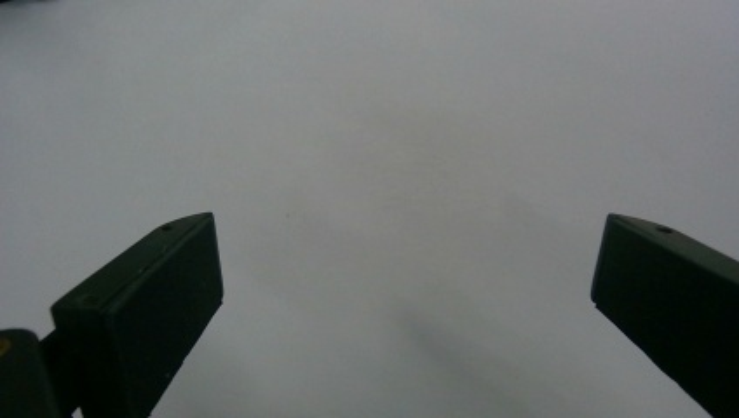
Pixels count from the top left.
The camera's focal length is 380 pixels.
Give the depth of the spot at pixel column 398, row 399 relative to the camera. Report lengths in cm. Number only.
14.7

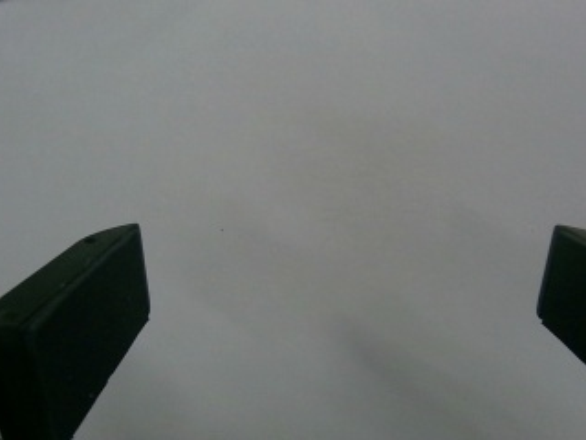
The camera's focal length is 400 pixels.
Give the depth of the spot at pixel column 30, row 61 relative to the camera. Report lengths in cm. Number only.
25.6

